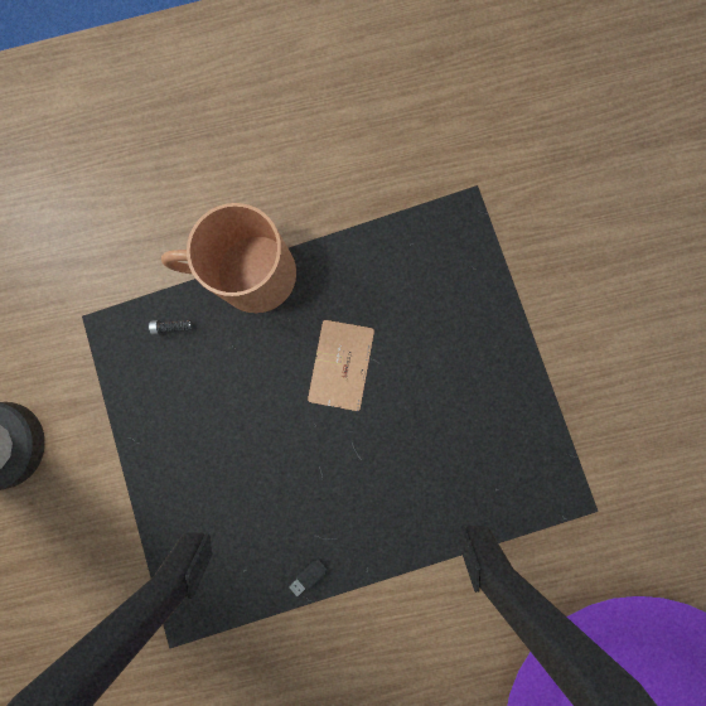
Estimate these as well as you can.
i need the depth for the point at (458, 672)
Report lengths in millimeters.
It's about 446 millimeters away.
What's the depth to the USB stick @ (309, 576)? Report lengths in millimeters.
It's about 450 millimeters away.
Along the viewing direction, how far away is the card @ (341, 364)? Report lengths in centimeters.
48 centimeters.
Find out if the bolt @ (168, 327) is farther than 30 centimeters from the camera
yes
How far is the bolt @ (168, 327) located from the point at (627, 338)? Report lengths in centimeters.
Estimated: 47 centimeters.
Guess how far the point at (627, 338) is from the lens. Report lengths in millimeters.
The depth is 469 millimeters.
